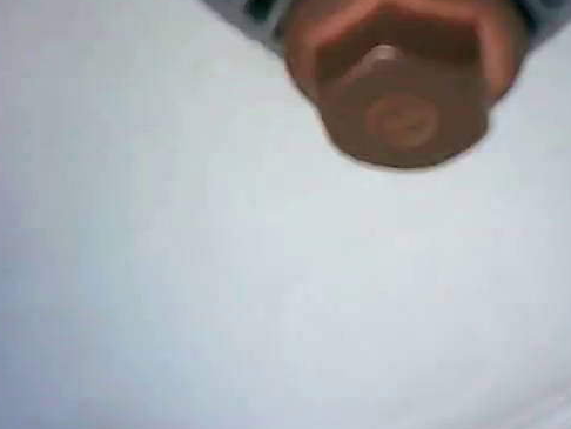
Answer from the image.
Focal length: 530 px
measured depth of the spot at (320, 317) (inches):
12
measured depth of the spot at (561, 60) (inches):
11
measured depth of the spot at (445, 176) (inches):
12
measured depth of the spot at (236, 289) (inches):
12
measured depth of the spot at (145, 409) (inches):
12
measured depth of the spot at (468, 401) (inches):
11
